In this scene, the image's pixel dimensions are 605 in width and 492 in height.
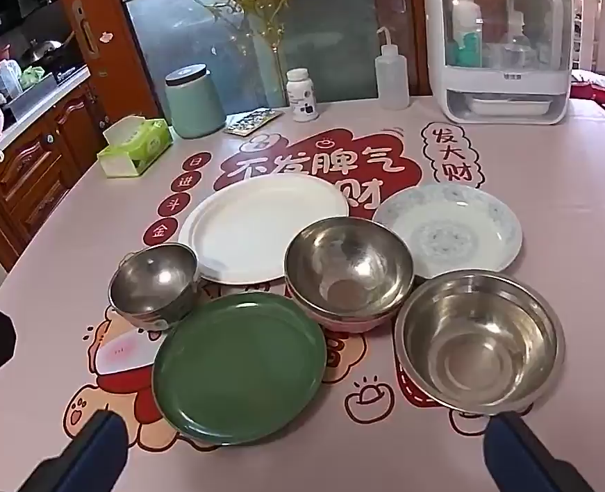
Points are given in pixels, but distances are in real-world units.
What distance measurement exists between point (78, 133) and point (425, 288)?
195.8 cm

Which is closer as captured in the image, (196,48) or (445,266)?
(445,266)

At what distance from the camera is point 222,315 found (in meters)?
0.450

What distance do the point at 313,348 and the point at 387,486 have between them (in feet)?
0.485

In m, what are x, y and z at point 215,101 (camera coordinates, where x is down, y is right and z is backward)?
(-0.302, -0.179, -0.837)

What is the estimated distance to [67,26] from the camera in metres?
1.858

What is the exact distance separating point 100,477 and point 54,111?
2.001 m

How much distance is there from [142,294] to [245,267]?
0.131m

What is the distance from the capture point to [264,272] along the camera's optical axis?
19.95 inches

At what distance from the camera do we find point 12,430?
38.5 cm

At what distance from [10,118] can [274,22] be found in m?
1.329

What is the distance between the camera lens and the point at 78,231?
0.677 meters

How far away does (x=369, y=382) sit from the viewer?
375 mm

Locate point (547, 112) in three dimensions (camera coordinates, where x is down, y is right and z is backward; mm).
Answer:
(-260, 451, -668)

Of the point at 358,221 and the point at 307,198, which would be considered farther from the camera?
the point at 307,198

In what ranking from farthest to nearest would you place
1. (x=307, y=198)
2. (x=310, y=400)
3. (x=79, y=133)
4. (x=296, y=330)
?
1. (x=79, y=133)
2. (x=307, y=198)
3. (x=296, y=330)
4. (x=310, y=400)

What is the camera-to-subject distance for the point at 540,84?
615mm

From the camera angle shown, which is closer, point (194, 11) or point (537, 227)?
point (537, 227)

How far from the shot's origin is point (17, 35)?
1.821m

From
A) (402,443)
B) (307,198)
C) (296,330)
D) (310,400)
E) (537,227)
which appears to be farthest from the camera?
(307,198)

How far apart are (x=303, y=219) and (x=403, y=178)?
0.548ft

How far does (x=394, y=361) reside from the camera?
386mm

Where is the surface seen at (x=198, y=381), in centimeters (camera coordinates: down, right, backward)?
(13.4, -10.4, -39.8)
